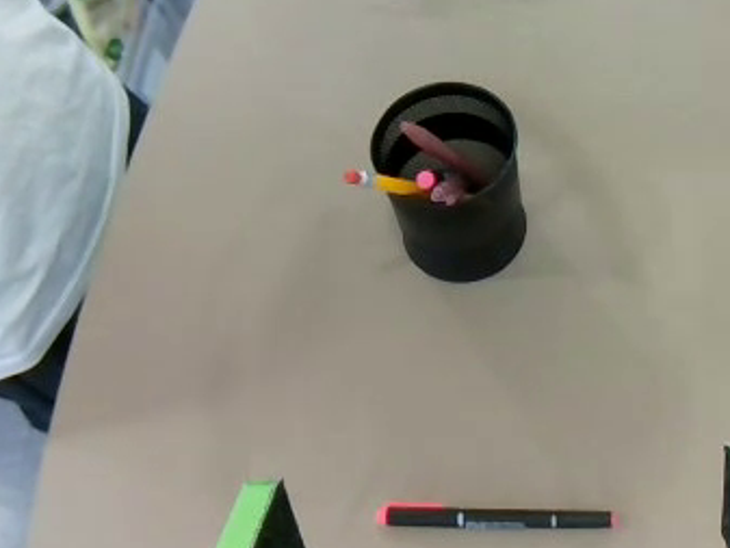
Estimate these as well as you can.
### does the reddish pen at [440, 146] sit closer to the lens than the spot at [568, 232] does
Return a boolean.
True

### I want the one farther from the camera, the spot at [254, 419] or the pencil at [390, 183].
The spot at [254, 419].

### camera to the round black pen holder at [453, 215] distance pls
Approximately 42.6 centimeters.

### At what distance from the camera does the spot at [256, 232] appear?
Approximately 55.3 centimeters.

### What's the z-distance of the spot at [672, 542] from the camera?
Approximately 39.9 centimeters.

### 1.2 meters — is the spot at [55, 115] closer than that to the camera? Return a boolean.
True

